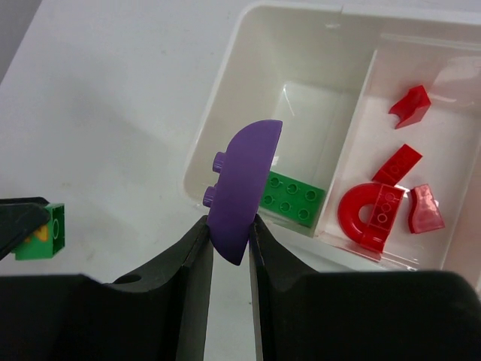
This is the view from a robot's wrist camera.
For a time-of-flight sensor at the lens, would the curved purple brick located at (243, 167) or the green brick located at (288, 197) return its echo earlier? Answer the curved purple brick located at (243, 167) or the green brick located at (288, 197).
the curved purple brick
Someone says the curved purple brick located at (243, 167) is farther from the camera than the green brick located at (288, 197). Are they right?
no
